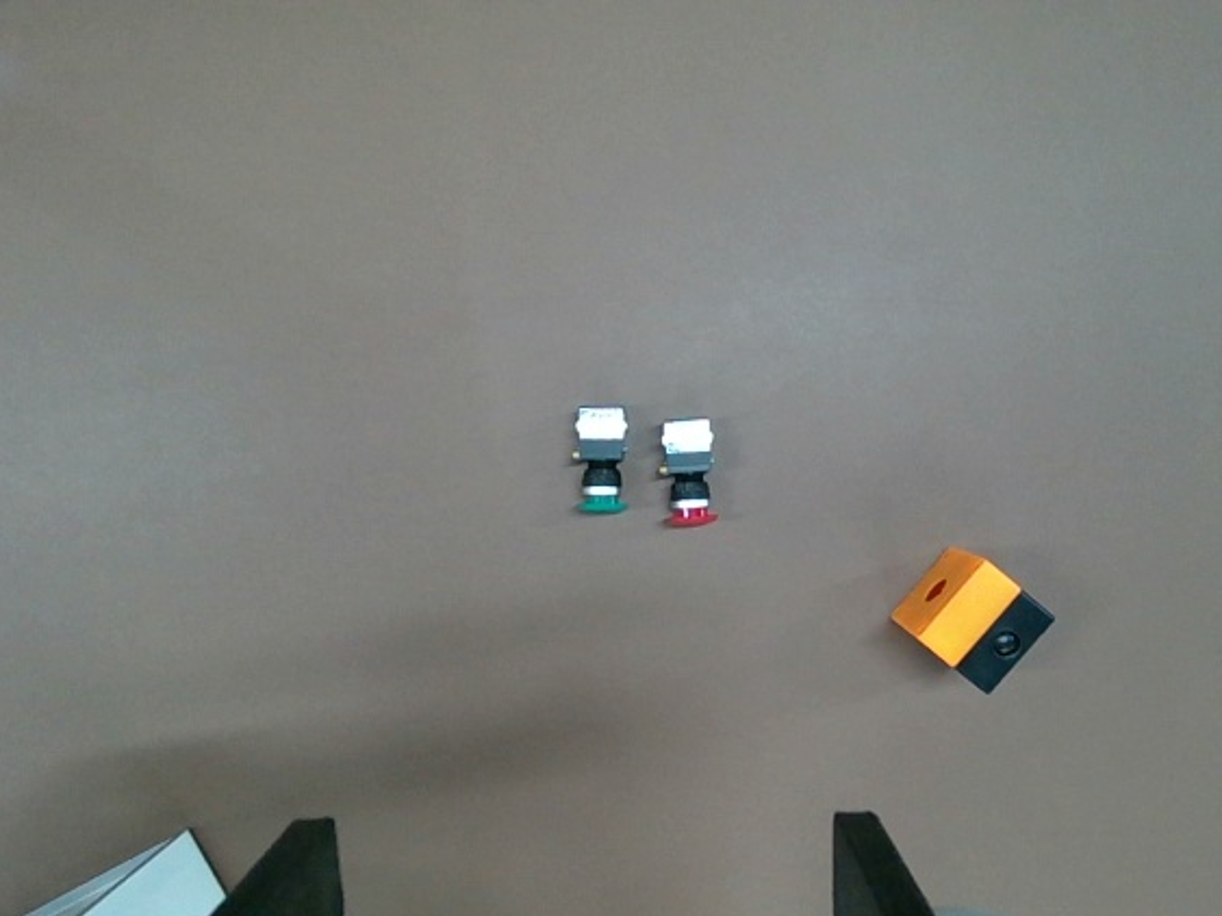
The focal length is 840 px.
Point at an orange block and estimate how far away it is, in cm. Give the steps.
Position in the image: (964, 595)
Edge pixels: (922, 642), (990, 563)
Apparent span = sqrt((990 - 922)^2 + (642 - 563)^2) = 104 px
Actual span: about 7.1 cm
Distance = focal length * actual span / apparent span = 840 * 7.1 / 104 = 57.3 cm
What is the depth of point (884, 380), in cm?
63.2
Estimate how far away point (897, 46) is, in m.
0.603
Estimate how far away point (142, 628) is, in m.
0.663
